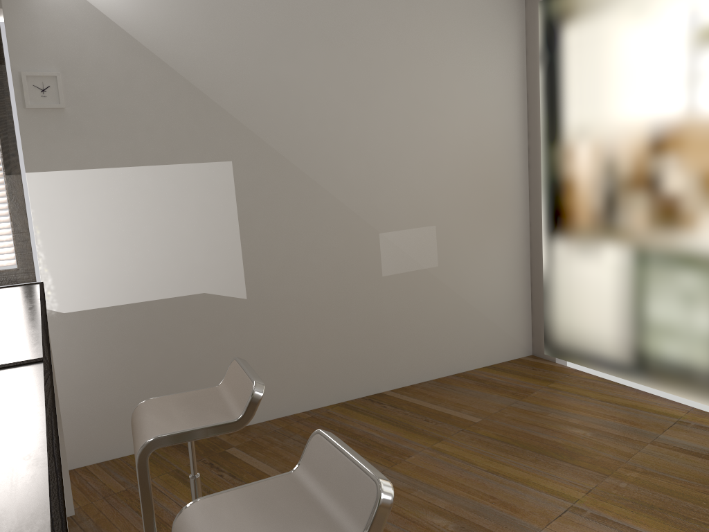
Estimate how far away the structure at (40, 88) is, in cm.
316.2
